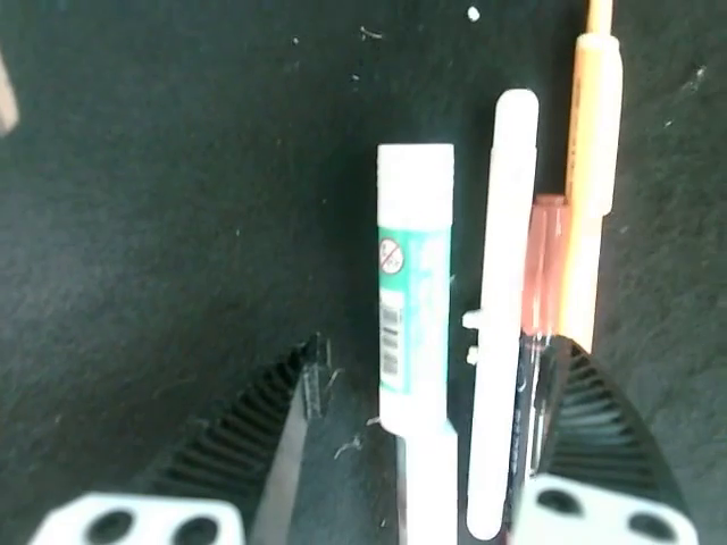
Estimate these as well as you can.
the point at (685, 27) further than 10 cm from cam
(Y/N) Answer: Y
Compute the depth of the point at (510, 472) in camera coordinates. [centimeters] Answer: Its depth is about 17.6 cm.
Give me the range from the camera to the point at (482, 219). [centimeters] Answer: That's 16.1 cm.
Tell me the distance from the camera to the point at (636, 478). [centimeters] Answer: Close to 8.2 cm.
Tell me the distance from the viewpoint to the point at (66, 469). [centimeters] Answer: 16.1 cm.
Which of the point at (13, 111) and the point at (30, 494) is at the greater distance from the camera? Answer: the point at (30, 494)
